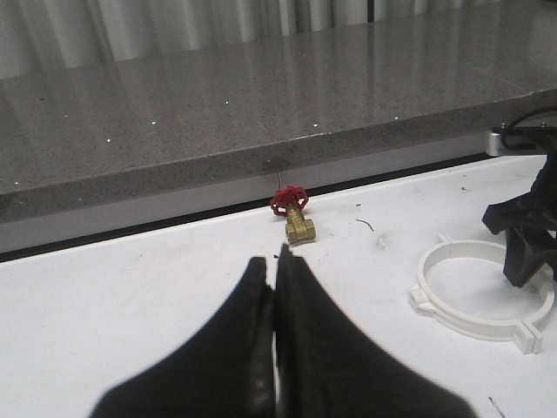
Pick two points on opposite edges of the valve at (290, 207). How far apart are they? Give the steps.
Actual size ≈ 7.3 cm
Edges: (286, 187), (297, 241)
Size in pixels = √((297 − 286)² + (241 − 187)²) = 55 px
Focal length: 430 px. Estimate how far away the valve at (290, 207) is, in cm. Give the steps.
Depth = focal length × actual size / size in pixels = 430 × 7.3 / 55 = 57.1 cm
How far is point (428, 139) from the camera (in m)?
0.61
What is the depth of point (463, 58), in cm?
77.3
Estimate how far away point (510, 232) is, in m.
0.39
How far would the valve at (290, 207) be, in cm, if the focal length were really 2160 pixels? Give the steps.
Depth = focal length × actual size / size in pixels = 2160 × 7.3 / 55 = 286.7 cm
